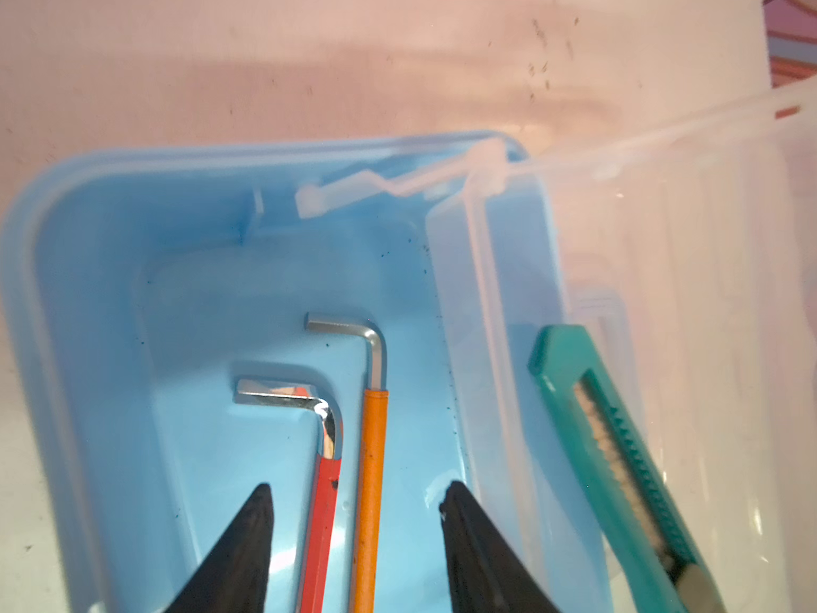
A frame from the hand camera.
If this image were rotated 180 degrees, on which side of the teal utility knife @ (616, 444) would the red hex key @ (324, 515) be, left or right? right
If the photo were rotated 180 degrees, would the red hex key @ (324, 515) be to the right or left of the teal utility knife @ (616, 444)? right
